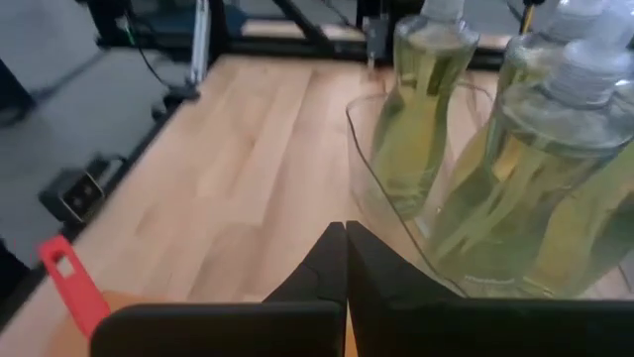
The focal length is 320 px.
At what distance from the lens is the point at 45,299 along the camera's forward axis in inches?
11.92

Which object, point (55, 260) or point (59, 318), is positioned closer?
point (55, 260)

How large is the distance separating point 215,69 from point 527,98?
0.579 meters

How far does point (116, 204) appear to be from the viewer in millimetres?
385

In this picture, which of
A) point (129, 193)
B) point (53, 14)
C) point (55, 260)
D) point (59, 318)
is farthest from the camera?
point (53, 14)

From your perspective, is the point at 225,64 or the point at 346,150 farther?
the point at 225,64

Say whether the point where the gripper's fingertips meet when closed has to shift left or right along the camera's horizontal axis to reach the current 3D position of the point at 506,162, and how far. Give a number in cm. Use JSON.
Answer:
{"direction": "right", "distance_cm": 9.6}

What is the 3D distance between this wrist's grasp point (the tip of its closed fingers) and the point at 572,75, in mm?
134

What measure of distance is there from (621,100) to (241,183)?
1.154 feet

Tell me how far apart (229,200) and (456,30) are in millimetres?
290

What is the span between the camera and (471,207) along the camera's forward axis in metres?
0.223

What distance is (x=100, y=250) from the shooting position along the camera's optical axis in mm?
340

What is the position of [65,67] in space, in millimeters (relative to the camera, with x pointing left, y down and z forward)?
(1889, -859, 2418)

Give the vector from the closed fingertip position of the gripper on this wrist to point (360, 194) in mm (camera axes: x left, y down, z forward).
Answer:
(-45, -2, 279)

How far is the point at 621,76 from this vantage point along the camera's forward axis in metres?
0.142

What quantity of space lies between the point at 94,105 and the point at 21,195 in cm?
77.2

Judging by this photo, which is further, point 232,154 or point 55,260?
point 232,154

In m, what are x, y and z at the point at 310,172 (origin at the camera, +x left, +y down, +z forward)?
(0.005, -0.012, 0.420)

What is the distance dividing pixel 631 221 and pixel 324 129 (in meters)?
0.351

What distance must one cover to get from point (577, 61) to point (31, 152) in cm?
232.1

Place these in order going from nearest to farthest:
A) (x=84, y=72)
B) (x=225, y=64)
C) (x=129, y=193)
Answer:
(x=129, y=193)
(x=225, y=64)
(x=84, y=72)

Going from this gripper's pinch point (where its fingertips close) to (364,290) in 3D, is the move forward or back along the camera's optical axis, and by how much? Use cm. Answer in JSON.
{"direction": "back", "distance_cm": 3.2}

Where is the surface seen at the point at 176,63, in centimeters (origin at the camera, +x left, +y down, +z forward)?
(29.9, -25.4, 69.5)

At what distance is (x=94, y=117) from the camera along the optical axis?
195.9 centimetres

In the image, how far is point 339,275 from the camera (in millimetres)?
68

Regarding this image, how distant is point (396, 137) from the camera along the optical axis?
30.5 centimetres

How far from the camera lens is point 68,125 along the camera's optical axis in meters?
1.915
